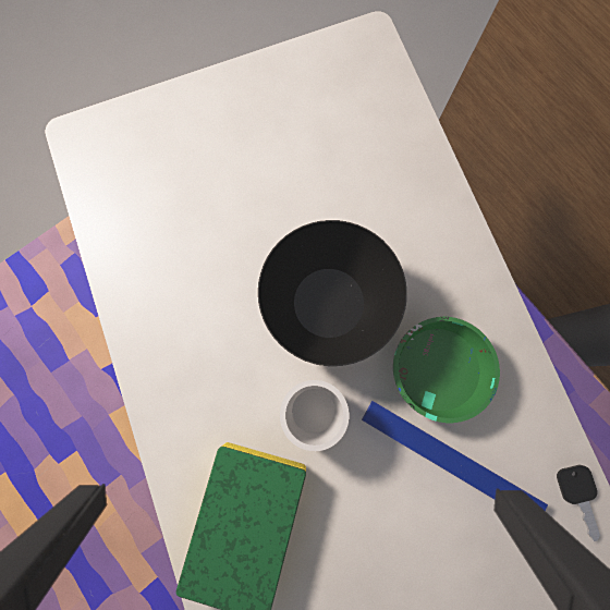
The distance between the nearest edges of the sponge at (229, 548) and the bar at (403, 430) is 2.1 inches.
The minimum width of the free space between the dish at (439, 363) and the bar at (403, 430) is 0.4 inches.
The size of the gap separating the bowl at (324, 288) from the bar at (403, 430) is 1.5 inches.
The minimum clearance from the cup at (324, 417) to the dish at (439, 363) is 1.6 inches.
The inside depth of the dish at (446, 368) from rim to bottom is 0.7 inches.
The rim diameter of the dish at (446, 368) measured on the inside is 2.7 inches.
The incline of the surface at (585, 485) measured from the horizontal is 0°.
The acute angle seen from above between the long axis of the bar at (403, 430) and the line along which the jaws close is 30°.
